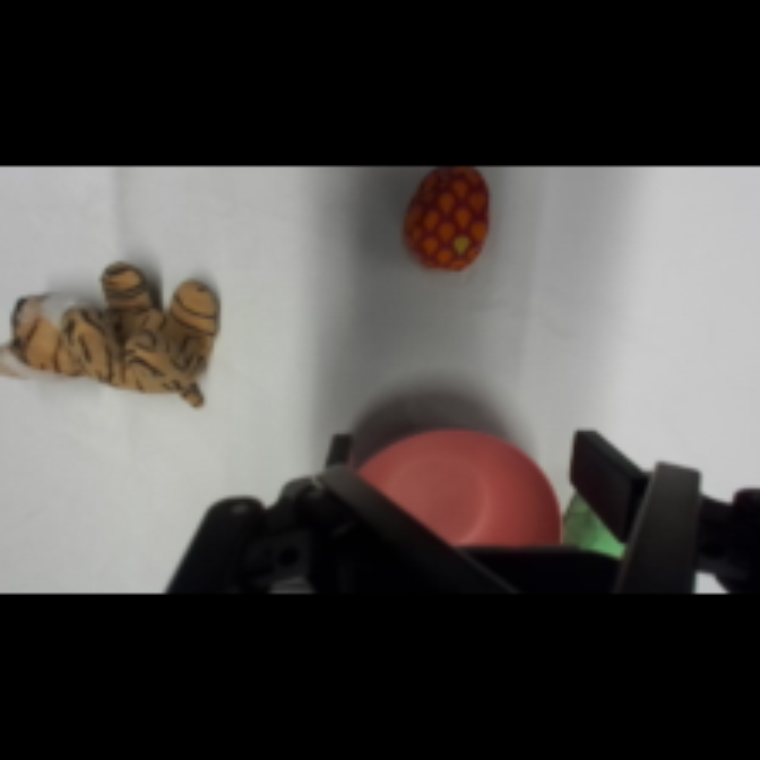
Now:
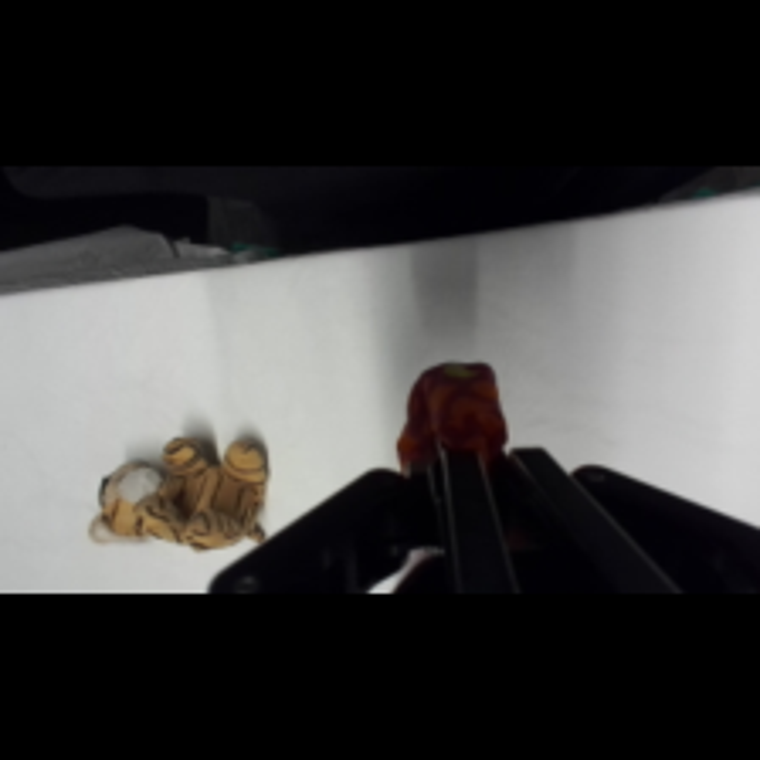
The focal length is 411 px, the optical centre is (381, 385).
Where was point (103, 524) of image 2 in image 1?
[13, 351]
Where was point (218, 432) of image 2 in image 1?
[166, 276]
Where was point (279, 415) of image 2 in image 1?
[239, 265]
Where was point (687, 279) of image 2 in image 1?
[637, 185]
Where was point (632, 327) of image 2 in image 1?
[588, 222]
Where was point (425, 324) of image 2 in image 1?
[404, 188]
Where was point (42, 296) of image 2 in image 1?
out of view
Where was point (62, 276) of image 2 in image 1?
out of view
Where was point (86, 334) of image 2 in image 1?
out of view
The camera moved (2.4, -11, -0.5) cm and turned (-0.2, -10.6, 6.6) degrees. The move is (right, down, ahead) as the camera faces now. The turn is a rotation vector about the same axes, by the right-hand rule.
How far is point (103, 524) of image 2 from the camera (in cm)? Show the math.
Same point in image 1: (13, 351)
Lens distortion: small
With the camera's turn undone = (13, 351) rotated by (0.2, 10.6, -6.6) degrees = (130, 387)
Disparity in y = 387 - 524 = -137 px
Pixels from centre = 387 - 385 = 2 px
Depth = (focal length * move down - pixels from centre * move ahead) / disparity = (411 * (-11) - 2 * (-0.5)) / (-137) = (-4521 - (-1)) / (-137) = -4520 / (-137) = 33.0 cm
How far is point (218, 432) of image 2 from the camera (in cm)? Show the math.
Same point in image 1: (166, 276)
Lens distortion: small
With the camera's turn undone = (166, 276) rotated by (0.2, 10.6, -6.6) degrees = (245, 302)
Disparity in y = 302 - 432 = -130 px
Pixels from centre = 302 - 385 = -83 px
Depth = (focal length * move down - pixels from centre * move ahead) / disparity = (411 * (-11) - (-83) * (-0.5)) / (-130) = (-4521 - 41.5) / (-130) = -4562.5 / (-130) = 35.1 cm
